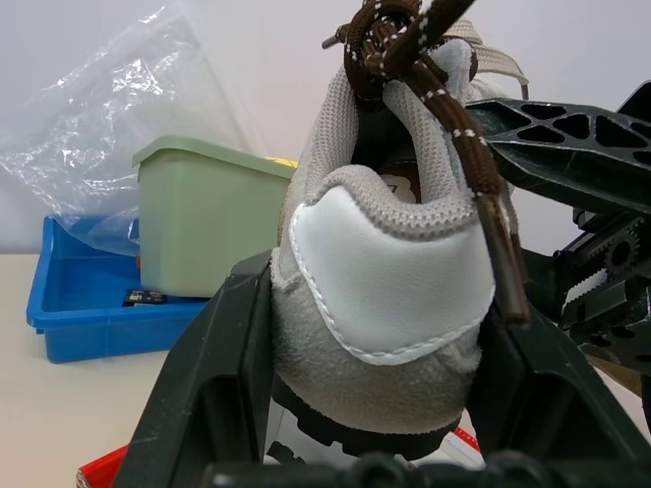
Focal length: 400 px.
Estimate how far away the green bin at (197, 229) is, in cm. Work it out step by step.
True span ≈ 15.6 cm
Edge pixels: (181, 296), (218, 145)
Span in the image = √((218 - 181)² + (296 - 145)²) = 155 px
Distance = focal length · true span / span in the image = 400 · 15.6 / 155 = 40.3 cm
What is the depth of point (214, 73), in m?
0.551
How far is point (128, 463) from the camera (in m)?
0.056
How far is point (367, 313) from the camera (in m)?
0.067
